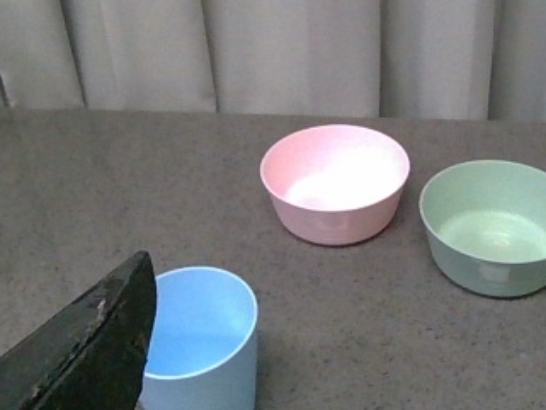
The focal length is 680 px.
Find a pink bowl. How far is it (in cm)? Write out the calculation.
Location: (332, 177)
Endpoints: (264, 184), (403, 184)
Span in the image = 403 - 264 = 139 px
Actual span ≈ 11.4 cm
Distance from the camera = focal length · actual span / span in the image = 680 · 11.4 / 139 = 55.8 cm
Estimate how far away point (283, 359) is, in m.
0.437
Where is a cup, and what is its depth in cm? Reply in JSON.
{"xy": [203, 347], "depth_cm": 41.6}
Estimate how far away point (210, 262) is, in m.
0.518
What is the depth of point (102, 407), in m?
0.083
